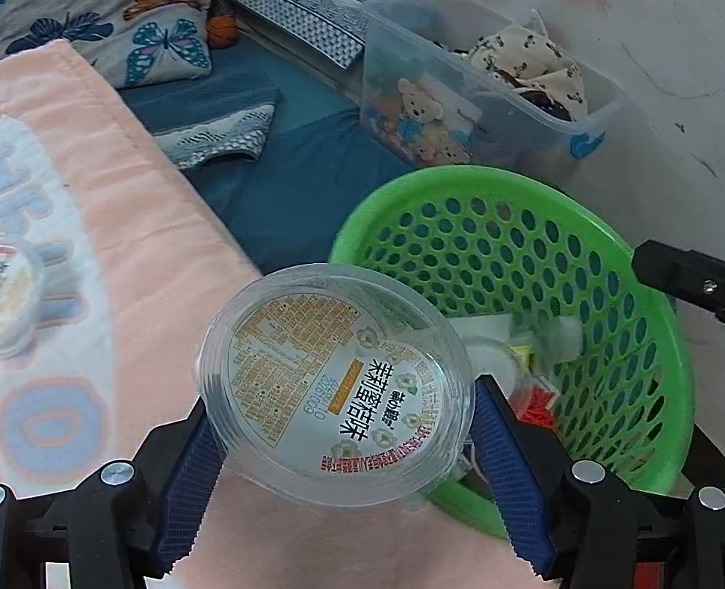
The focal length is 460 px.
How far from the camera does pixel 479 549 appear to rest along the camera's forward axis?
0.602 feet

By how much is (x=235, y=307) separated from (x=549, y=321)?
35.7 cm

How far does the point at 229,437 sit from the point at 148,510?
1.13 inches

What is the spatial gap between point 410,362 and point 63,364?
17.7 centimetres

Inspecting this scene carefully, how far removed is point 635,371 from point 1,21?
49.92 inches

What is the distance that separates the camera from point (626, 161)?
2.512ft

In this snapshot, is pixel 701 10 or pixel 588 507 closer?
pixel 588 507

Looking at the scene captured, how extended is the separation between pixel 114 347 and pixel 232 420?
0.14 meters

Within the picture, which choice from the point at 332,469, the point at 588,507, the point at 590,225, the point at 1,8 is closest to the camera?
the point at 588,507

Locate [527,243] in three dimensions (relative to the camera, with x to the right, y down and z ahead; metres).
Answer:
(0.141, -0.042, 0.375)

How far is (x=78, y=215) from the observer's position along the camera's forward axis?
0.808 feet

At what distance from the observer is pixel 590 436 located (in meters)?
0.35

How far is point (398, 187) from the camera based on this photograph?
0.30m

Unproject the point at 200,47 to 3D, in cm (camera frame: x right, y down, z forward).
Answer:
(-36.9, -56.2, 89.9)

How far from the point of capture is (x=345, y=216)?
2.344 feet

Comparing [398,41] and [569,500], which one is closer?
[569,500]

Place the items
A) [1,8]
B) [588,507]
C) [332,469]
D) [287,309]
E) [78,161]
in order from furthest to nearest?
1. [1,8]
2. [78,161]
3. [287,309]
4. [332,469]
5. [588,507]

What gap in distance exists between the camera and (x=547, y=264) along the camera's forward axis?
1.245 feet

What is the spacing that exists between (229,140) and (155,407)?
64.9 cm

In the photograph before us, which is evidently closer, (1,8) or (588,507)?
(588,507)

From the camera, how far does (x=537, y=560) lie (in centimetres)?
6.7

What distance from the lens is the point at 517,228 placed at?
0.37 meters

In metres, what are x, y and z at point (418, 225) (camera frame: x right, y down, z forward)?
(0.042, -0.051, 0.341)
